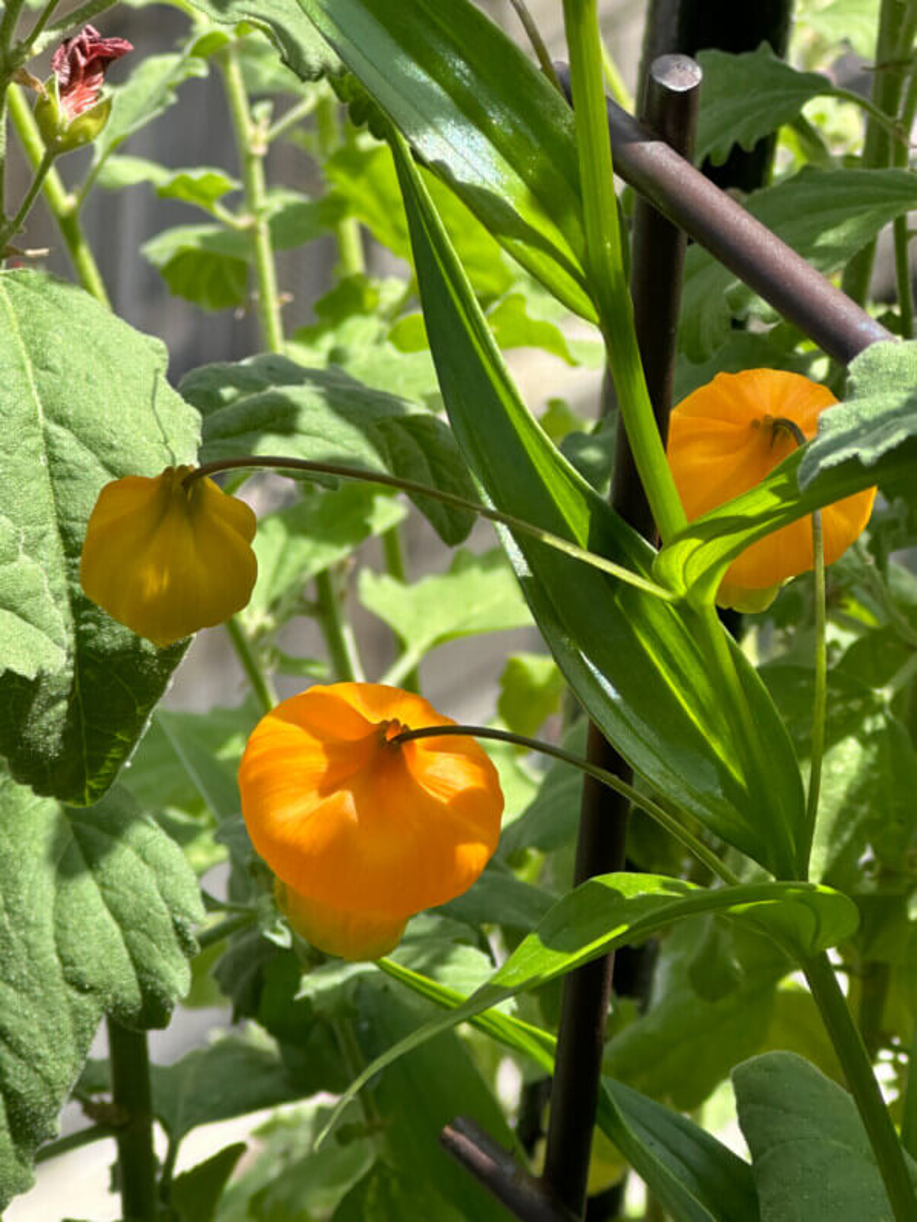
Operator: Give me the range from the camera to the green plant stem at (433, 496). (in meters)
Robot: roughly 0.241 m
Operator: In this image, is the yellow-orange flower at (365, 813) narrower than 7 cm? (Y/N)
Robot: Y
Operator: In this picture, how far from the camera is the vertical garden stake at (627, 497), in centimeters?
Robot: roughly 27.2 cm
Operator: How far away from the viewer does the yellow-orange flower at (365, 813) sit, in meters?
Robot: roughly 0.263 m
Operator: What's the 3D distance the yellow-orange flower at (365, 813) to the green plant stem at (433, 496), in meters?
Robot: roughly 0.044 m
